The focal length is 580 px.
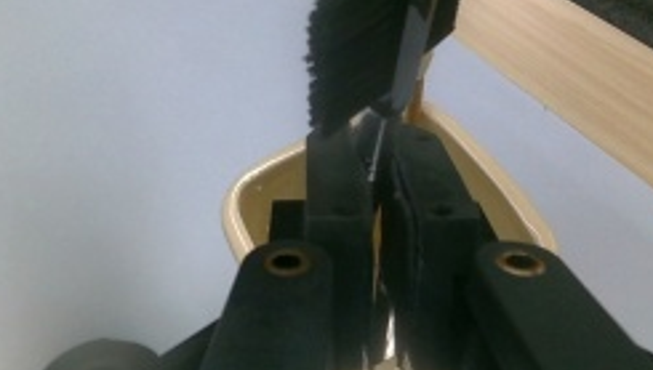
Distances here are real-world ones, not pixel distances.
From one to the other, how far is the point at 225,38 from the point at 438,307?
0.333m

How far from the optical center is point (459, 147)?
0.186 meters

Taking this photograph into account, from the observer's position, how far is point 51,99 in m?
0.369

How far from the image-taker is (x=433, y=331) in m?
0.082

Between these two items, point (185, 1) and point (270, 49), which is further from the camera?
point (185, 1)

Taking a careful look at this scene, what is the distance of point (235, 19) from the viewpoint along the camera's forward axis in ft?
1.286

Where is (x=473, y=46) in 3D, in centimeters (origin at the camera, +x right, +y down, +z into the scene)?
(9.8, -9.3, 38.2)

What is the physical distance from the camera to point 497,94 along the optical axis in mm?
332

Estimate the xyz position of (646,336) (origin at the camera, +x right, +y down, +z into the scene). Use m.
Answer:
(0.136, 0.064, 0.254)

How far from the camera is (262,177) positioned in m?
0.188

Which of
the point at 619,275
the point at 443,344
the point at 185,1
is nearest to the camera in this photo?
the point at 443,344

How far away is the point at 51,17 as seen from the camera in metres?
0.416

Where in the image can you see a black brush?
(390, 17)

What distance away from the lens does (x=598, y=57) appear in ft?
1.200

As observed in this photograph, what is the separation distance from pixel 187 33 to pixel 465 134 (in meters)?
0.261

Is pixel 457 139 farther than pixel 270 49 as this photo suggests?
No

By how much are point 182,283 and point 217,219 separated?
0.038 meters

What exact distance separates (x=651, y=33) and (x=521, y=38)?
100.2cm
